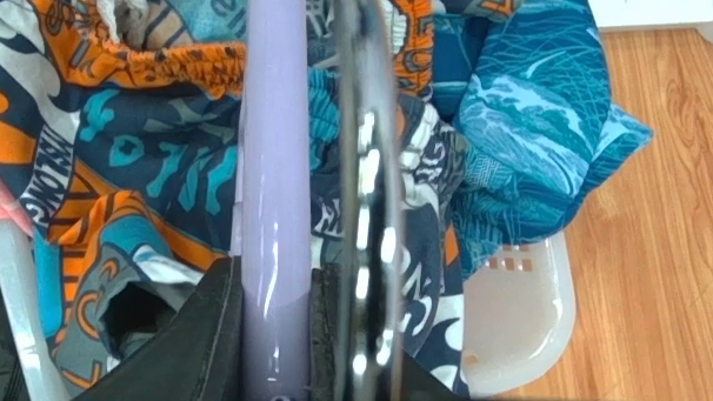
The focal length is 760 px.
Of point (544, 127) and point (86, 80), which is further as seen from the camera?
point (544, 127)

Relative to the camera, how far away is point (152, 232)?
0.881 feet

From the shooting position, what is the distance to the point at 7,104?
0.978ft

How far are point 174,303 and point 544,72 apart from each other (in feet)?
0.706

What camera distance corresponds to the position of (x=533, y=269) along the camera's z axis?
15.50 inches

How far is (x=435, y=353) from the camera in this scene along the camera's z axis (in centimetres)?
33.5

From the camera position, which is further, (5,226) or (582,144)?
(582,144)

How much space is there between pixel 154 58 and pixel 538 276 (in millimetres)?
221

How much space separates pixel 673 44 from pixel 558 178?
9.10 inches

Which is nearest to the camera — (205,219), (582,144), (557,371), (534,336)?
(205,219)

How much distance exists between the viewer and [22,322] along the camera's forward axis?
321mm

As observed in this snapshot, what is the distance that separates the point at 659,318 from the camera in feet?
1.745

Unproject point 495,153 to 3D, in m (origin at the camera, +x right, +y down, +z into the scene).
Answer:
(0.063, -0.022, 0.359)

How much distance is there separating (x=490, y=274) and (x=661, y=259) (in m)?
0.177

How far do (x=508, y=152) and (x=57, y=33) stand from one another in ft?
0.692

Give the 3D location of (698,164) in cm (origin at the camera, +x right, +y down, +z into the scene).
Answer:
(22.9, -2.5, 53.9)

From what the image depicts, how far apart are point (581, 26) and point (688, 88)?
206 millimetres

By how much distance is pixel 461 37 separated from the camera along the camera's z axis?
0.360 meters

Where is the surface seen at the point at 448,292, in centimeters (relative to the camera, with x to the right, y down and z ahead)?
(4.0, 4.0, 34.2)

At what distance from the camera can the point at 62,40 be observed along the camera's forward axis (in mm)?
321

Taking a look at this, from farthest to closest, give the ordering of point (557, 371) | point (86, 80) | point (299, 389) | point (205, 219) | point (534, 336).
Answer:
point (557, 371)
point (534, 336)
point (86, 80)
point (205, 219)
point (299, 389)

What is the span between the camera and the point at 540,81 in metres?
0.366

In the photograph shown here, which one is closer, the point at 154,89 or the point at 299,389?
the point at 299,389
